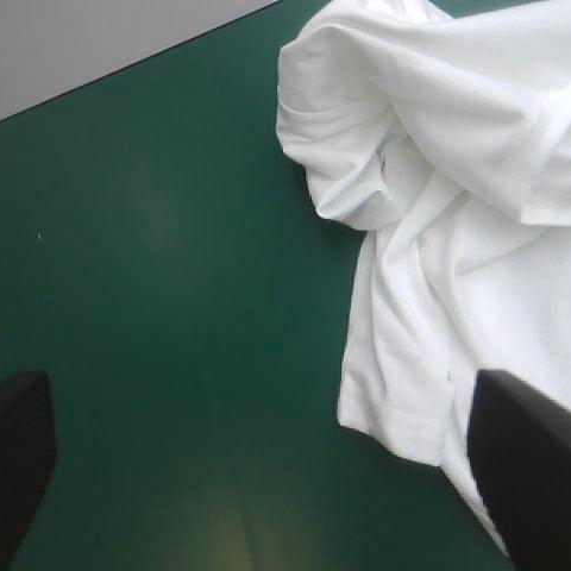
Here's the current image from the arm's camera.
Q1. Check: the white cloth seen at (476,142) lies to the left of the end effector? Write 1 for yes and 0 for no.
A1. 0

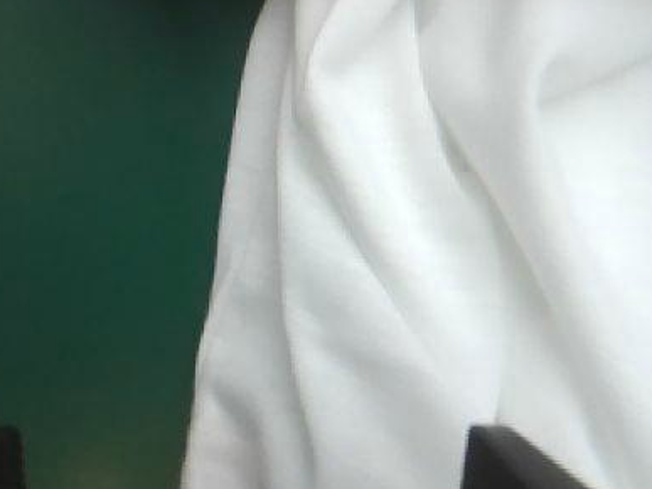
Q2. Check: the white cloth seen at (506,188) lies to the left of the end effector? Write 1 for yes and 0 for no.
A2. 0

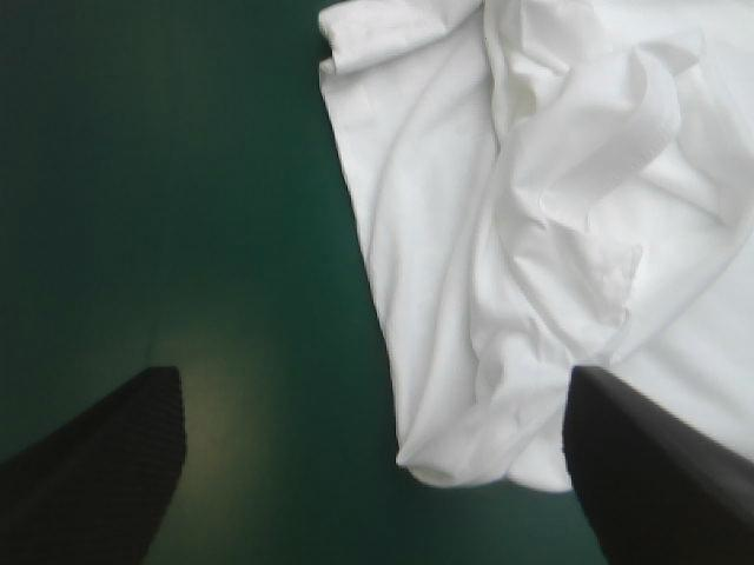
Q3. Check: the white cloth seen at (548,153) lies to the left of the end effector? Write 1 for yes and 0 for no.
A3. 0

